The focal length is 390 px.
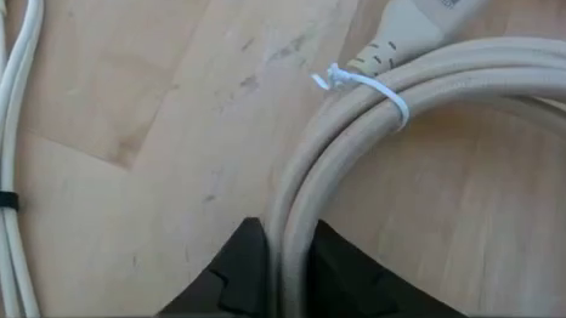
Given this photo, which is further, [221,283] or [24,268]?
[24,268]

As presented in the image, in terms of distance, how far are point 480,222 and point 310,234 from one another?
0.050 m

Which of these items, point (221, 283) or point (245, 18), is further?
point (245, 18)

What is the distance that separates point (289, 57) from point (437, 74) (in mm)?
39

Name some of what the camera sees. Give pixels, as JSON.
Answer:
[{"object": "white tie", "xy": [381, 89]}]

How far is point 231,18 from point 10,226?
0.271 ft

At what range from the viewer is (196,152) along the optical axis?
0.105m

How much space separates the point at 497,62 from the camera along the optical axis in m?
0.097

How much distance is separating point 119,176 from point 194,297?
52mm

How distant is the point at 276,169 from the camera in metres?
0.106

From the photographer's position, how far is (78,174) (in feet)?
0.331

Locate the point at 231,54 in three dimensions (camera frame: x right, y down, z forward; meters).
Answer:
(-0.015, -0.030, 0.111)

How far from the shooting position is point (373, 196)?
108 mm

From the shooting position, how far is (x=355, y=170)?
109 mm

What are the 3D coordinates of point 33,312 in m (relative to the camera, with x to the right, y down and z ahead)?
(-0.063, 0.039, 0.092)

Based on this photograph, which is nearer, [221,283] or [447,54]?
[221,283]

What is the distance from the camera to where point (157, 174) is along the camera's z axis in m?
0.103

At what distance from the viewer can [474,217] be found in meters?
0.109
